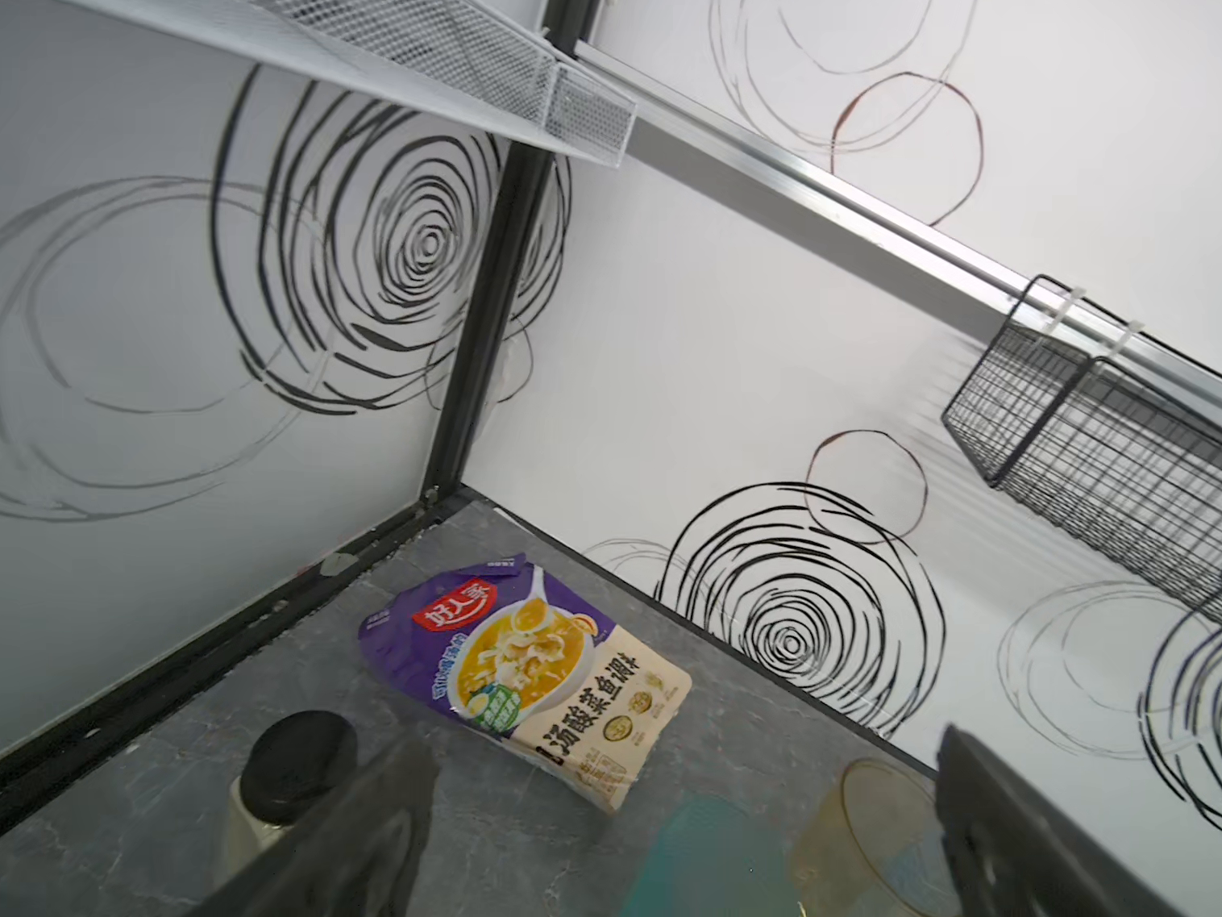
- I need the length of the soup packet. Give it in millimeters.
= 232
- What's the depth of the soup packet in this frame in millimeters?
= 434
